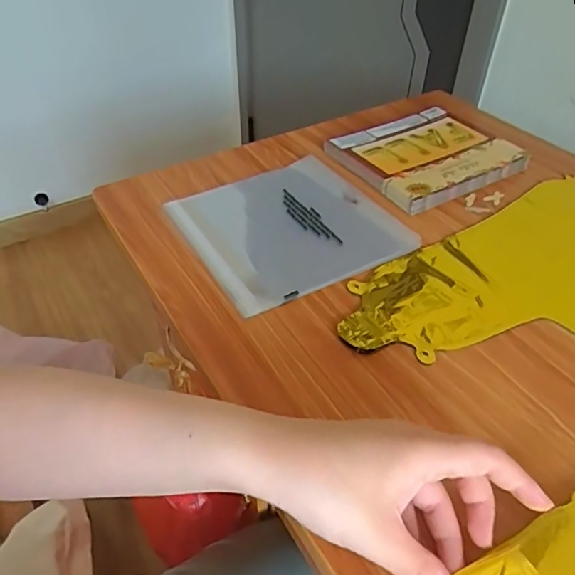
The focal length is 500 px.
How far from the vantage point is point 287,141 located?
0.648 m

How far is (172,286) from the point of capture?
452 mm

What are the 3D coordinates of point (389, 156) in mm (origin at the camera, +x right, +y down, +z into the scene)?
(124, -159, 605)

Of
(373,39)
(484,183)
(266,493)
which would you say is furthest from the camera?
(373,39)

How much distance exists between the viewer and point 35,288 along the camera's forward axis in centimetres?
161.5

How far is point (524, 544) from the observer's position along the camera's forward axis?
27.7 cm

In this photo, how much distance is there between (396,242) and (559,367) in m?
0.184

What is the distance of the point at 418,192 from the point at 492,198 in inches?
3.59

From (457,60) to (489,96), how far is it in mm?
93

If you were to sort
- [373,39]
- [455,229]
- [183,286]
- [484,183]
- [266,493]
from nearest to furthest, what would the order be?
[266,493]
[183,286]
[455,229]
[484,183]
[373,39]

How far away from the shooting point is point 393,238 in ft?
1.651

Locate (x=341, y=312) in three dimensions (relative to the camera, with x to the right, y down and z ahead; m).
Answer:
(0.047, 0.021, 0.433)

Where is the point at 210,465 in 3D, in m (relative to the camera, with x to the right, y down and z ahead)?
(-0.042, 0.096, 0.269)

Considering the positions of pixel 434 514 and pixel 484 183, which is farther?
pixel 484 183

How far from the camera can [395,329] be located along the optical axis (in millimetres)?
417

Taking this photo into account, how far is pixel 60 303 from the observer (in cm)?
160.2

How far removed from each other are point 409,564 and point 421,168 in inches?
17.17

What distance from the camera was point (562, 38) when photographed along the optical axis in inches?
33.85

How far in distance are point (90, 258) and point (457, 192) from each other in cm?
129.1

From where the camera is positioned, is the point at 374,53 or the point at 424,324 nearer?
the point at 424,324

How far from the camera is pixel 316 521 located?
0.838ft

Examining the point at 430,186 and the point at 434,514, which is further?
the point at 430,186

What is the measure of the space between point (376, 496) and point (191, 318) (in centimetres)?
22.7
